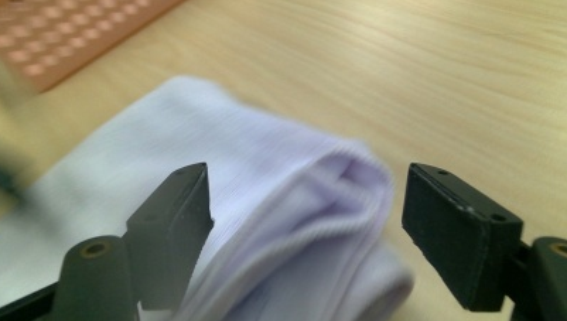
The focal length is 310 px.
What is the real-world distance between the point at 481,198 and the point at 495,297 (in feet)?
0.07

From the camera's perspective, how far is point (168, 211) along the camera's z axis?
0.07 metres

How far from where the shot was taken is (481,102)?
0.19 m

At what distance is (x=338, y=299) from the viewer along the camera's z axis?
0.12m

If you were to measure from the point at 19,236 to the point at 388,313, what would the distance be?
0.23 m

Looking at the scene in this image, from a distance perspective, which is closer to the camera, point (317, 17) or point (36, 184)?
point (36, 184)

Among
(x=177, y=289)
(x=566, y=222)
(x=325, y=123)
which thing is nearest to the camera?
(x=177, y=289)

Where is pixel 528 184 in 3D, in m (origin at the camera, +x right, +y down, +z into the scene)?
(0.126, 0.012, 0.159)

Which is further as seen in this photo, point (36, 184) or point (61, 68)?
point (61, 68)

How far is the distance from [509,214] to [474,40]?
201 mm

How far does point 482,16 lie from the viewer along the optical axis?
0.23 m

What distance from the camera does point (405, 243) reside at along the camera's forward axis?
0.15m

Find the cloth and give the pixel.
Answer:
[277,185]

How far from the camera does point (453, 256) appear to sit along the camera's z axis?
0.251ft

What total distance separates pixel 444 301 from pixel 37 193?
0.26m

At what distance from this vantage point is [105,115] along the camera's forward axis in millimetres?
257

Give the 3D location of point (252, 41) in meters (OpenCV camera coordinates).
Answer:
(-0.028, -0.105, 0.273)

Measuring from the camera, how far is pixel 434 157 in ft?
0.58
